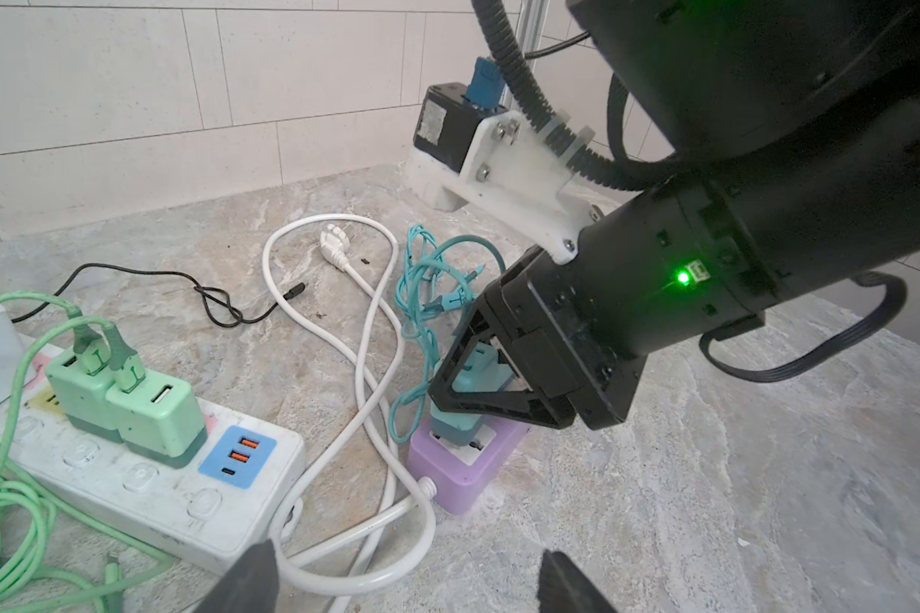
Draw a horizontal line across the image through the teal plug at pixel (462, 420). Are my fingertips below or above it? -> below
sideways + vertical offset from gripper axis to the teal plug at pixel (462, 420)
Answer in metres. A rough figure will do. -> right 0.04 m; down 0.08 m
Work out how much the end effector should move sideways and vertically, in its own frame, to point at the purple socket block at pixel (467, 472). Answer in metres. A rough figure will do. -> right 0.04 m; down 0.12 m
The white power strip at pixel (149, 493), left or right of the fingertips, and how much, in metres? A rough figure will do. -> left 0.14 m
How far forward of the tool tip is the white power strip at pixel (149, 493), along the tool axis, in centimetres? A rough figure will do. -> around 12 cm
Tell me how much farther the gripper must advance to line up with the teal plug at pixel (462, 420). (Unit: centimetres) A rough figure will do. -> around 14 cm
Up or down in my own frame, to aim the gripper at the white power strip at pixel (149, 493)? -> down
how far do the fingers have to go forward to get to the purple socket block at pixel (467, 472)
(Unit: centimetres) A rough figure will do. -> around 14 cm
